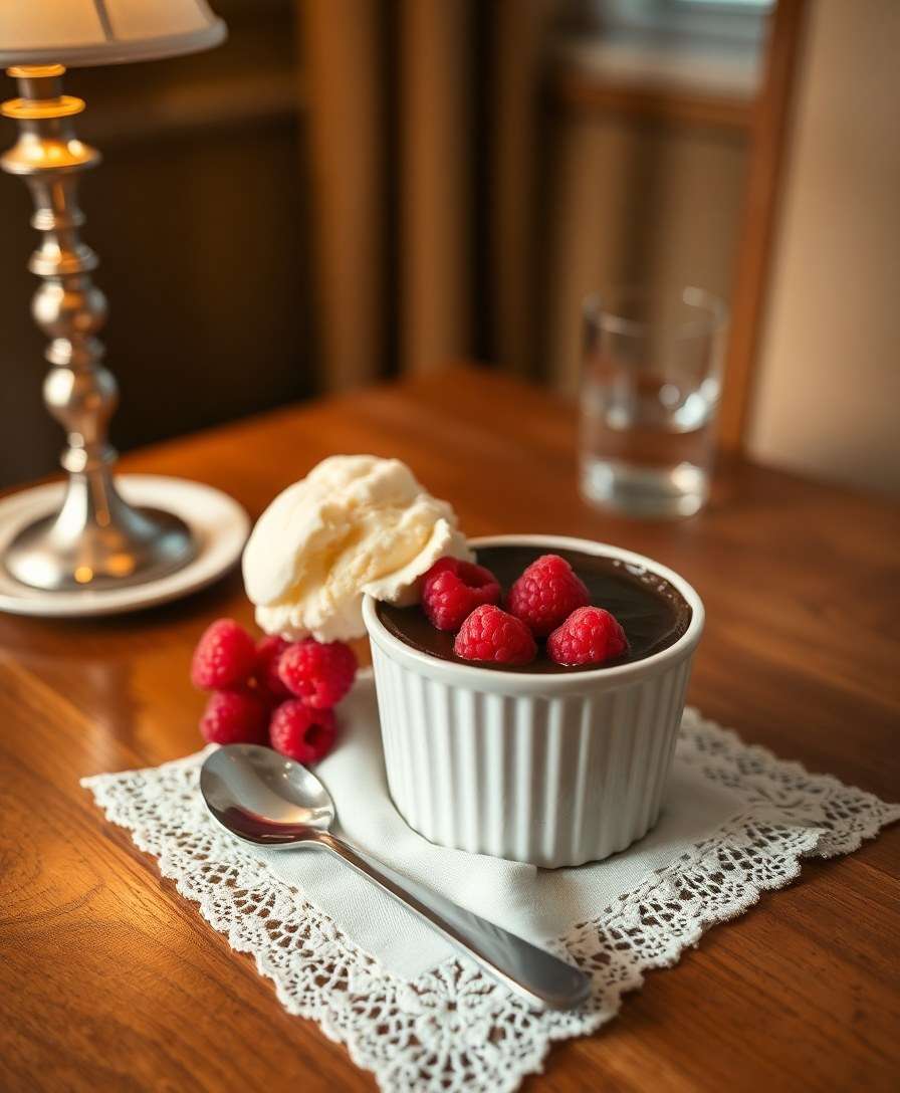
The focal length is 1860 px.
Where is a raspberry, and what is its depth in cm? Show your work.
Position in the image: (587, 638)
Edge pixels: (547, 647), (624, 631)
Size in pixels = √((624 − 547)² + (647 − 631)²) = 79 px
Real size ≈ 2.0 cm
Distance = focal length × real size / size in pixels = 1860 × 2.0 / 79 = 47.1 cm
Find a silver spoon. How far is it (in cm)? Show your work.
Position in the image: (308, 820)
Edge pixels: (207, 757), (580, 1004)
Size in pixels = √((580 − 207)² + (1004 − 757)²) = 447 px
Real size ≈ 12.3 cm
Distance = focal length × real size / size in pixels = 1860 × 12.3 / 447 = 51.2 cm
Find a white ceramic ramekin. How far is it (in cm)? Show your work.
Position in the image: (529, 739)
Edge pixels: (386, 755), (677, 725)
Size in pixels = √((677 − 386)² + (755 − 725)²) = 293 px
Real size ≈ 7.7 cm
Distance = focal length × real size / size in pixels = 1860 × 7.7 / 293 = 48.9 cm
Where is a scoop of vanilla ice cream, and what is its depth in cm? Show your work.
Position in the image: (346, 545)
Edge pixels: (251, 598), (433, 497)
Size in pixels = √((433 − 251)² + (598 − 497)²) = 208 px
Real size ≈ 5.8 cm
Distance = focal length × real size / size in pixels = 1860 × 5.8 / 208 = 51.9 cm
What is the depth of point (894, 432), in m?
0.910
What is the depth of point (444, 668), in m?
0.477
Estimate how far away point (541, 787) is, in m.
0.489
